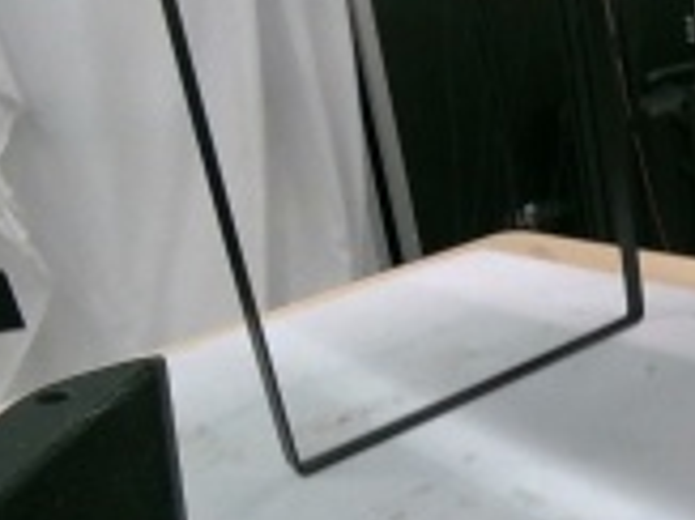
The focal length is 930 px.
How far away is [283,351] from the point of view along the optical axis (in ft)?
1.81

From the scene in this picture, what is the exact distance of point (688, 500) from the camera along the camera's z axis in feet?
0.97

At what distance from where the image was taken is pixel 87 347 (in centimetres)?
182.5

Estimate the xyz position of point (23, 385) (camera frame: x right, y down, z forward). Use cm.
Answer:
(-55.7, 22.8, 177.7)

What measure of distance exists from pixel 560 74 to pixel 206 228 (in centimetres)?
89.2

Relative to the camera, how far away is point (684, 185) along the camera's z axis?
1938 mm

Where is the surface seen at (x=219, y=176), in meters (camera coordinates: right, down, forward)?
(-0.045, -0.030, 0.364)

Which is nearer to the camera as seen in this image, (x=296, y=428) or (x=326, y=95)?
(x=296, y=428)

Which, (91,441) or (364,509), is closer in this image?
(91,441)

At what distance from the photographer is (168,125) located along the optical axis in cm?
189.6

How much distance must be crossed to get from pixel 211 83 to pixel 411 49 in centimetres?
42.5

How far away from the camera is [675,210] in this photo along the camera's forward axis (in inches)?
76.35

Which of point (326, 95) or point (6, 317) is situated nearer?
point (6, 317)

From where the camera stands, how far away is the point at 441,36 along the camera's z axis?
6.783ft

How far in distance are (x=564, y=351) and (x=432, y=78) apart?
1681 mm

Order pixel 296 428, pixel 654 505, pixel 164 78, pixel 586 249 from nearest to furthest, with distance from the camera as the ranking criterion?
pixel 654 505 < pixel 296 428 < pixel 586 249 < pixel 164 78

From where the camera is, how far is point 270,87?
1.92 m

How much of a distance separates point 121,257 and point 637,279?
1.50 metres

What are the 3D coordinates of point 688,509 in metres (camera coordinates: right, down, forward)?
(0.113, 0.084, 0.291)

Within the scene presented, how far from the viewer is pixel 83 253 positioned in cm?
182.1

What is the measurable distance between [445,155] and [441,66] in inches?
7.62

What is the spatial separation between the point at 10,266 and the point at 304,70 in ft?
2.09

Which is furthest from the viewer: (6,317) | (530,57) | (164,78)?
(530,57)
